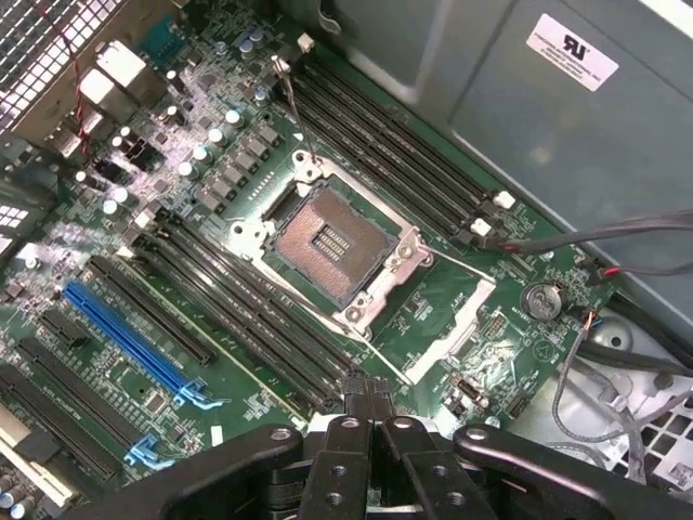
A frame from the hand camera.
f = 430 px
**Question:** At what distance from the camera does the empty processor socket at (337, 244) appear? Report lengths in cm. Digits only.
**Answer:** 24.8

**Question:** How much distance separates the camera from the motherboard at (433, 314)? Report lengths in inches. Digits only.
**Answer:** 9.6

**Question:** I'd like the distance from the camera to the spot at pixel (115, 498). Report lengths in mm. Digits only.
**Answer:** 76

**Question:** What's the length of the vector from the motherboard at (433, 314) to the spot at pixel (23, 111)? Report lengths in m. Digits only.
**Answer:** 0.245

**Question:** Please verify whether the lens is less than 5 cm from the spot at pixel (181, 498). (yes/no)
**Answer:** no

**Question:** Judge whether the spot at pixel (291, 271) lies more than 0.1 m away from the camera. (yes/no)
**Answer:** yes

